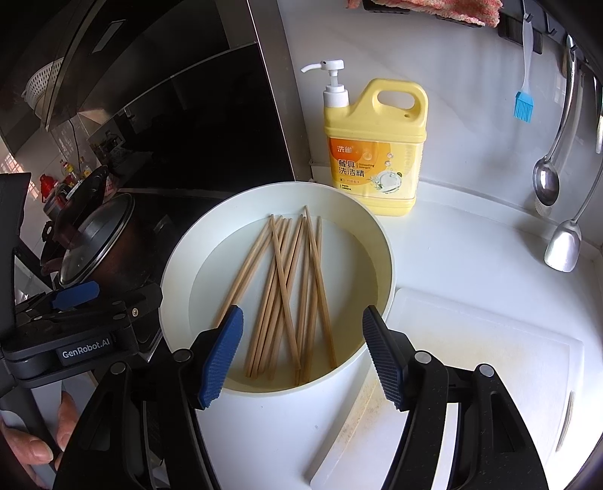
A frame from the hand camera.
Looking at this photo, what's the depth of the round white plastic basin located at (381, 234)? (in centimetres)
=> I'd estimate 25.1 centimetres.
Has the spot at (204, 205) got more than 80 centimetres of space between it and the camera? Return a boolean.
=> false
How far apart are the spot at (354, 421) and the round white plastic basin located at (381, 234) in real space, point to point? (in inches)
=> approx 8.2 inches
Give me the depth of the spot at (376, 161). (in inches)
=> 11.1 inches or so.
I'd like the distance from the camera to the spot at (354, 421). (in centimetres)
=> That's 19.4 centimetres.
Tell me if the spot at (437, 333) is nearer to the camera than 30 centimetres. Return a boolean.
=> true
